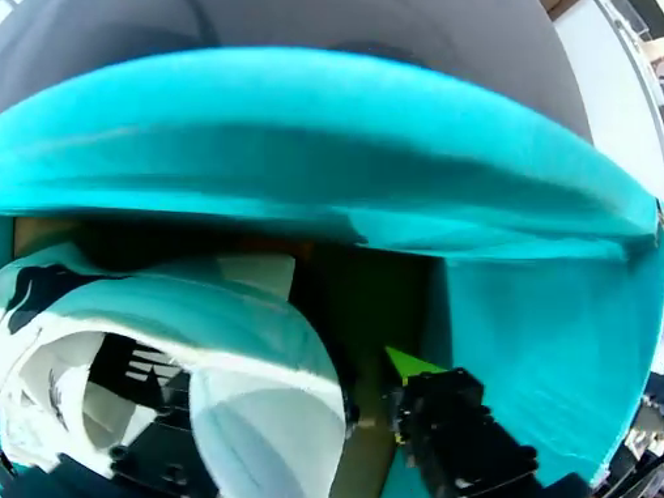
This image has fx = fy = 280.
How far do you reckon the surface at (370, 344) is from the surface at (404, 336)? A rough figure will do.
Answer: Approx. 0.02 m
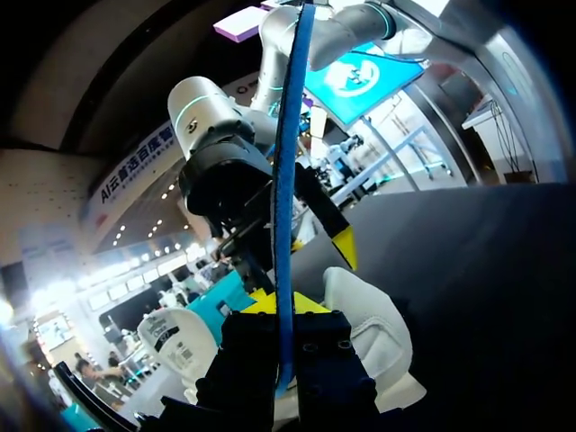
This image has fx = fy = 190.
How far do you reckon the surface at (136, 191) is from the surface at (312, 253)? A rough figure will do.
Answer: Approx. 7.46 m
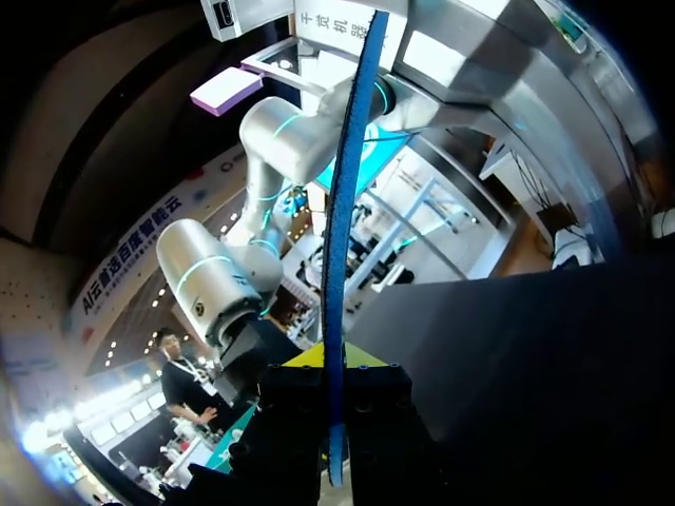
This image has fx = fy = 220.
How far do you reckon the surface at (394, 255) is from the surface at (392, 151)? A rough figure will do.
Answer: Approx. 3.25 m
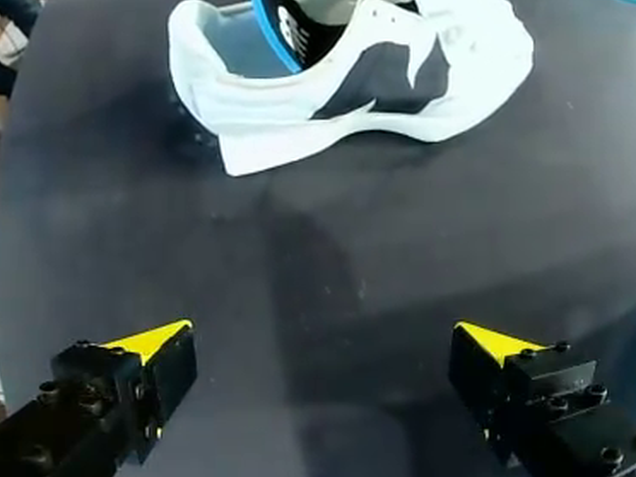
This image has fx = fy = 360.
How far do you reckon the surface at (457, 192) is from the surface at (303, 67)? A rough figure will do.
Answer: Approx. 0.15 m
